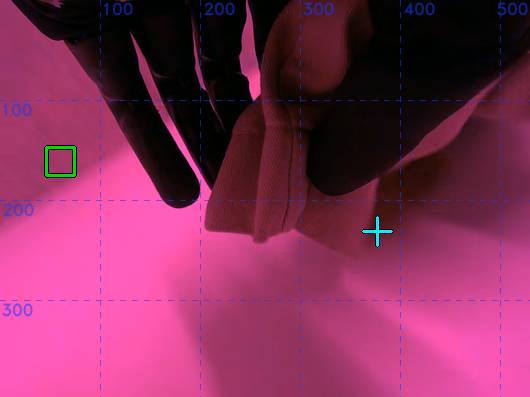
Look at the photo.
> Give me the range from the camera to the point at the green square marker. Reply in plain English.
The point at the green square marker sits 22.2 in from the camera.
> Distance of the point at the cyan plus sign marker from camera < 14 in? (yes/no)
yes
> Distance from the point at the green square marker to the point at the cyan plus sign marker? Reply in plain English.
Between the point at the cyan plus sign marker and the point at the green square marker, the distance is 22.4 in.
